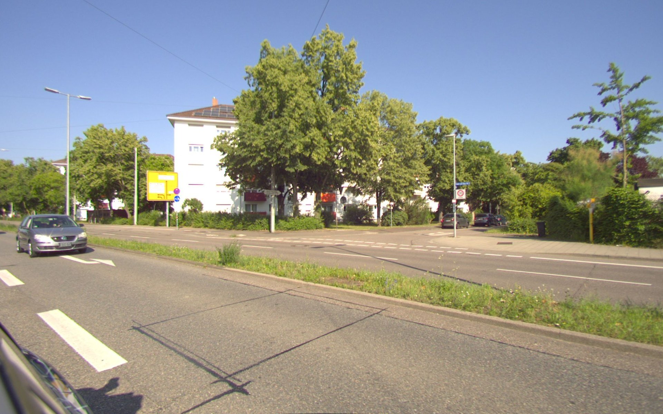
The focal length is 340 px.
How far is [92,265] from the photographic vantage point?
9731mm

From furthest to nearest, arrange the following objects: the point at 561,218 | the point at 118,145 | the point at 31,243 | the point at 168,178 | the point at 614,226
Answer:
the point at 118,145 → the point at 168,178 → the point at 561,218 → the point at 614,226 → the point at 31,243

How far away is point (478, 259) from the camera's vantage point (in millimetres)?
11116

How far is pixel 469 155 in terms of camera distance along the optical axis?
52879mm

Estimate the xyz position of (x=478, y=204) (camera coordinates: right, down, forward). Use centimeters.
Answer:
(2457, -18, 5584)

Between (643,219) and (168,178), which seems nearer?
(643,219)

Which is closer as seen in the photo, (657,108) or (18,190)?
(657,108)

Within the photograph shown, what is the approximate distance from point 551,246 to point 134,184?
148 ft

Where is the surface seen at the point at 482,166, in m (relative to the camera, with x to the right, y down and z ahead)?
(19.48, -4.78, 43.08)

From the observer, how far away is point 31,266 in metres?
9.88

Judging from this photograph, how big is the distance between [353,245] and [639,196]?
11.5 m

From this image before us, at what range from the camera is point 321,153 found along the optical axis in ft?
73.6

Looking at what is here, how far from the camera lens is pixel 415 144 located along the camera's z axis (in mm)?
34073

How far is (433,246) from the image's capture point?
1617 cm

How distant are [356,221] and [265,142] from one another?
24537 mm

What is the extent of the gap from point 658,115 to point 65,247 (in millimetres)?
35678

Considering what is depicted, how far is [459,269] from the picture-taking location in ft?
29.7

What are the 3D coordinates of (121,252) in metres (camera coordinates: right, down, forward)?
(-7.65, 1.70, 12.84)

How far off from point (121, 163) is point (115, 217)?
8.67 meters

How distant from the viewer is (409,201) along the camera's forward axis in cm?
4085

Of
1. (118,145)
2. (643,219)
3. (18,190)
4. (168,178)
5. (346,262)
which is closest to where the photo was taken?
(346,262)

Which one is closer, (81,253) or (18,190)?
(81,253)

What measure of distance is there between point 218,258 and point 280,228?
677 inches
